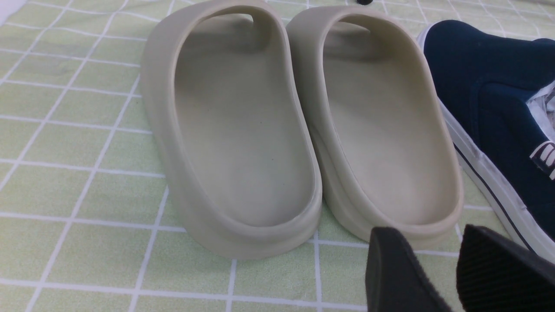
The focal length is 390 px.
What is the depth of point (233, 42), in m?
0.345
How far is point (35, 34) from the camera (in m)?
0.399
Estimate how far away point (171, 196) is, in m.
0.281
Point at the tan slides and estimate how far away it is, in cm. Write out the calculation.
Pixel: (304, 125)
Opposite edges: (158, 148), (302, 113)
Span in the image = √((302 − 158)² + (148 − 113)²) = 148 px
Real span ≈ 9.9 cm
Depth = focal length × real span / span in the image = 390 × 9.9 / 148 = 26.1 cm
